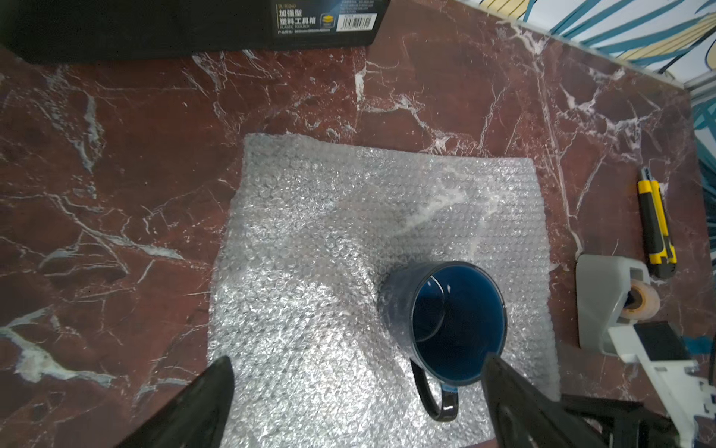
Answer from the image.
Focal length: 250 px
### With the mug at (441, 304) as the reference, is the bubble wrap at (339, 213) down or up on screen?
up

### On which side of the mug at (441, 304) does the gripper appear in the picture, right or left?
left

